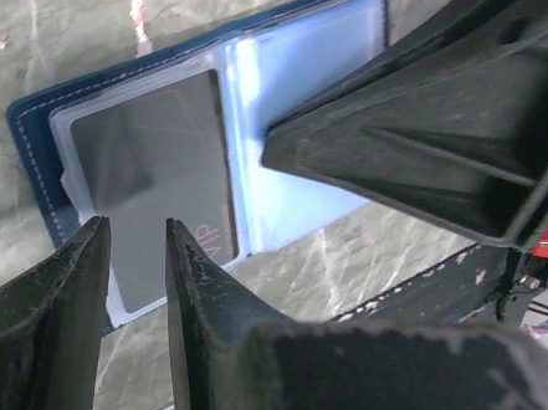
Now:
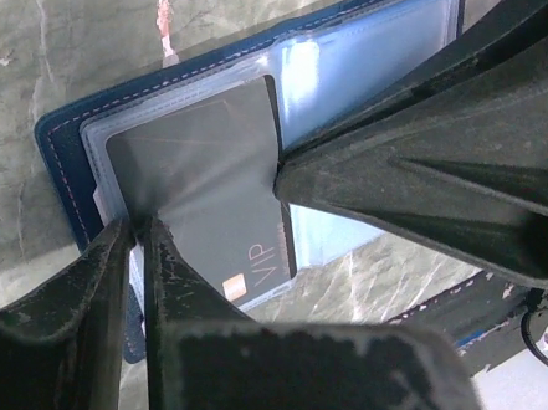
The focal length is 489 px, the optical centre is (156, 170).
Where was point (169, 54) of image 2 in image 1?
[143, 40]
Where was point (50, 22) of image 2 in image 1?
[40, 12]
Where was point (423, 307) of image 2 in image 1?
[398, 289]
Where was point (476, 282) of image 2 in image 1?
[447, 266]
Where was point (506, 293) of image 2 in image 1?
[478, 279]
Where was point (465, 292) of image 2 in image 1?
[437, 276]
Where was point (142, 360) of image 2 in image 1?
on the gripper
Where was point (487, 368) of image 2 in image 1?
hidden
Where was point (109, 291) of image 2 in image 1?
on the gripper
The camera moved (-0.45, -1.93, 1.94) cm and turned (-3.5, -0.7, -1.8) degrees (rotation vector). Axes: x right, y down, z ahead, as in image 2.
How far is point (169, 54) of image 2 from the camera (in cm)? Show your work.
Match in image 1: (143, 40)
Lens distortion: small
Without the rotation = (143, 40) rotated by (3.5, 0.7, 1.8) degrees = (153, 7)
Disparity in y = 7 - 54 = -47 px
Pixels from centre = 7 - 170 = -163 px
Depth = (focal length · move down - pixels from centre · move ahead) / disparity = (489 · (-1.93) - (-163) · 1.94) / (-47) = (-943.77 - (-316.22)) / (-47) = -627.55 / (-47) = 13.4 cm
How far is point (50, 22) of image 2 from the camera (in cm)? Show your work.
Match in image 1: (40, 12)
Lens distortion: small
Without the rotation = (40, 12) rotated by (3.5, 0.7, 1.8) degrees = (49, -25)
Disparity in y = -25 - 22 = -47 px
Pixels from centre = -25 - 170 = -195 px
Depth = (focal length · move down - pixels from centre · move ahead) / disparity = (489 · (-1.93) - (-195) · 1.94) / (-47) = (-943.77 - (-378.3)) / (-47) = -565.47 / (-47) = 12.0 cm
